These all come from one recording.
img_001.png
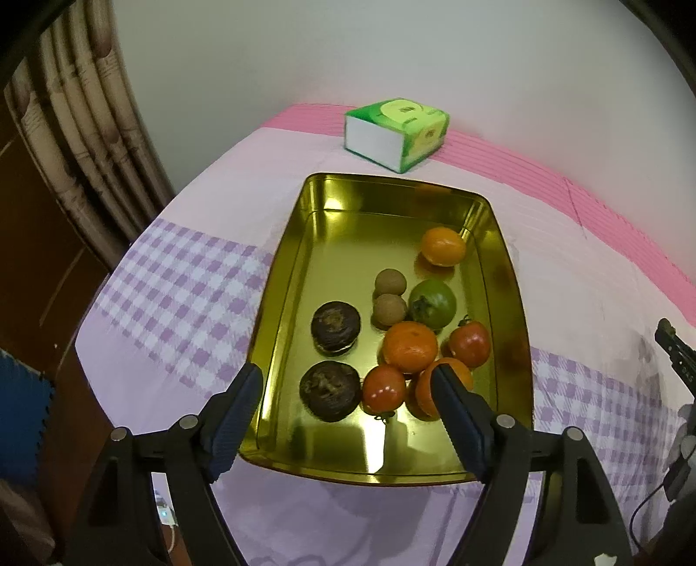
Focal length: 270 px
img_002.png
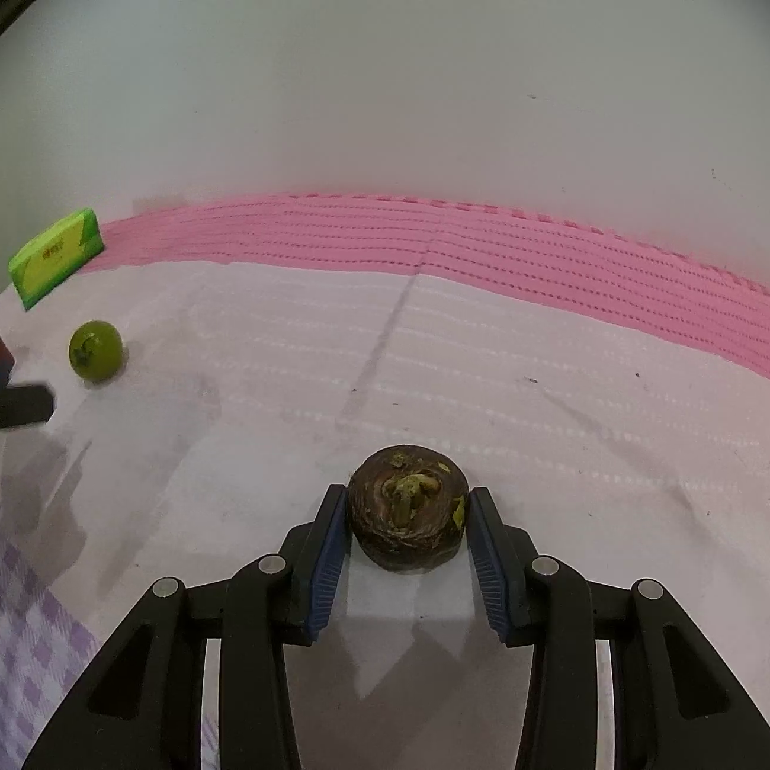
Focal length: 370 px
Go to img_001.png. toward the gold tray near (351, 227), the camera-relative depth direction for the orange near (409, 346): farther
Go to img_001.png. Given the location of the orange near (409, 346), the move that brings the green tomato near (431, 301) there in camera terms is 0.8 inches to the left, 1.1 inches down and 0.7 inches back.
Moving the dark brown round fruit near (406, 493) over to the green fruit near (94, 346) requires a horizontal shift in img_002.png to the left.
